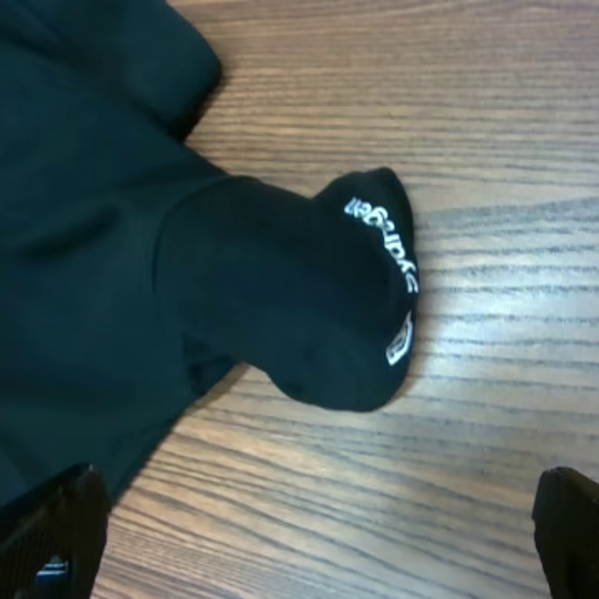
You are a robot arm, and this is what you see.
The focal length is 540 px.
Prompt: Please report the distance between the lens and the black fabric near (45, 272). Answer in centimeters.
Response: 27.3

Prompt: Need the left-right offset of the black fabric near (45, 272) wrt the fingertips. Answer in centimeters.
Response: left 14.0

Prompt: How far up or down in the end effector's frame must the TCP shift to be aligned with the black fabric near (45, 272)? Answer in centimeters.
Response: down 3.1

